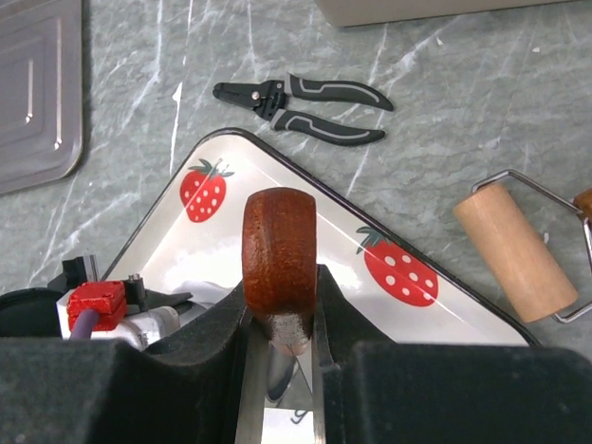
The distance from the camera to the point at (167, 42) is 44.8 centimeters.
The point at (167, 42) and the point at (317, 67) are 17.9 centimeters apart.
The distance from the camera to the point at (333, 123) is 36.0 centimeters.
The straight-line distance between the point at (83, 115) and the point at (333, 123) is 29.7 centimeters.
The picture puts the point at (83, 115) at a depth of 47.0 centimeters.
